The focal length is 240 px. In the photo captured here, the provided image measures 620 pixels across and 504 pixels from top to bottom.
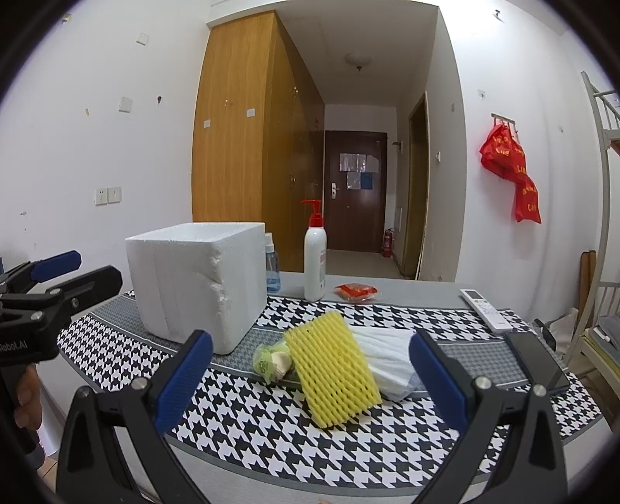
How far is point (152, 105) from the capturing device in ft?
3.185

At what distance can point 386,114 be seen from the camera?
3.251 meters

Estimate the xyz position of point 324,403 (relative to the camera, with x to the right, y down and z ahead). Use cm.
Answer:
(1.3, 13.3, 19.9)

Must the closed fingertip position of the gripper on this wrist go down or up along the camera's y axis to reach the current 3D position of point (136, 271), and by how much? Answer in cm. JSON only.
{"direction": "up", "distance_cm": 2.5}

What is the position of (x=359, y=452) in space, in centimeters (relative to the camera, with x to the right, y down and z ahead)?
(4.4, 17.1, 16.2)

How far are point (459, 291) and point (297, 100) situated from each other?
227.8 centimetres

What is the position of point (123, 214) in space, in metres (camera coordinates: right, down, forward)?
(-1.033, -0.270, 0.991)

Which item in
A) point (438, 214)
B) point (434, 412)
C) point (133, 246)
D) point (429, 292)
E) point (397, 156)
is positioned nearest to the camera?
point (434, 412)

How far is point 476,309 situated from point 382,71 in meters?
2.955

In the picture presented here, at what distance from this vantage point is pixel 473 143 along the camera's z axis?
1.011m

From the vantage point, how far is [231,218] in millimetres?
1570

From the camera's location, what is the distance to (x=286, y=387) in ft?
0.823

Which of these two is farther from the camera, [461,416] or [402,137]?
[402,137]

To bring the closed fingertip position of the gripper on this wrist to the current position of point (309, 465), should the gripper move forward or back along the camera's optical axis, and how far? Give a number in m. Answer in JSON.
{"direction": "forward", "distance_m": 0.021}

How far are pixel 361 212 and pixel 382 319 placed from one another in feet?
11.832

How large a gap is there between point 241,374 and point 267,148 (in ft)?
5.028

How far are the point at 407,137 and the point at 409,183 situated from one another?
679 mm

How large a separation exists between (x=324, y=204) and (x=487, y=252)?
9.872 feet

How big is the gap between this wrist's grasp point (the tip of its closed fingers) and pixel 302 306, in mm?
330

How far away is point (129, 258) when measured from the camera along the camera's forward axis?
0.920ft

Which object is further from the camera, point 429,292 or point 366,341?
point 429,292

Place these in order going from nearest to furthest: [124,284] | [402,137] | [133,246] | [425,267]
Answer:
[133,246] → [124,284] → [425,267] → [402,137]

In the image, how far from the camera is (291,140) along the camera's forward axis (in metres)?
1.956

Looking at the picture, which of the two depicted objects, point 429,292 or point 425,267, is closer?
point 429,292

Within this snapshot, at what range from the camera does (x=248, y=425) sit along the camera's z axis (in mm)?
191

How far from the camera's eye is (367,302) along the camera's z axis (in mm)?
469

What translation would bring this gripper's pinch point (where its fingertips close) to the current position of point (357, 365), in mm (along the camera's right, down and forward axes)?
(45, 63, 86)
